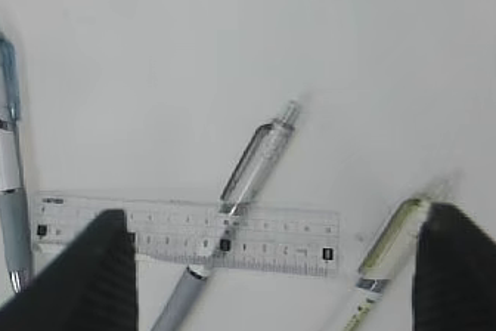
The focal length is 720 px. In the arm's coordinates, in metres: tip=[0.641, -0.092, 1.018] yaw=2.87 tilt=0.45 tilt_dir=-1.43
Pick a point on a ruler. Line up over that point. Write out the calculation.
Ruler: pixel (188, 232)
Going straight down, the gripper lands at: (355, 121)
Gap right in the image ≈ -0.081 m
Gap up in the image ≈ -0.054 m
Image right, in the arm's axes = (cos(yaw), sin(yaw)) = (cos(2.87), sin(2.87)) = (-0.963, 0.268)
Image up, in the arm's axes = (-sin(yaw), cos(yaw)) = (-0.268, -0.963)
Move = gap right * image right + gap up * image up = -0.081 * (-0.963, 0.268) + (-0.054) * (-0.268, -0.963) = (0.092, 0.030) m
Goal = tip + move = (0.641, -0.092) + (0.092, 0.030) = (0.733, -0.062) m
Distance to move = sqrt(0.092^2 + 0.030^2) = 0.097 m
Lined up before moving (within 0.02 m)? 0.097 >= 0.02, so no
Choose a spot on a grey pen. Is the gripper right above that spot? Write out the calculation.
Grey pen: pixel (219, 229)
Going straight down, the gripper lands at: (355, 121)
Gap right in the image ≈ -0.065 m
Gap up in the image ≈ -0.051 m
Image right, in the arm's axes = (cos(yaw), sin(yaw)) = (cos(2.87), sin(2.87)) = (-0.963, 0.268)
Image up, in the arm's axes = (-sin(yaw), cos(yaw)) = (-0.268, -0.963)
Move = gap right * image right + gap up * image up = -0.065 * (-0.963, 0.268) + (-0.051) * (-0.268, -0.963) = (0.076, 0.032) m
Goal = tip + move = (0.641, -0.092) + (0.076, 0.032) = (0.717, -0.060) m
Distance to move = sqrt(0.076^2 + 0.032^2) = 0.082 m
Lined up (within 0.02 m)? 0.082 >= 0.02, so no
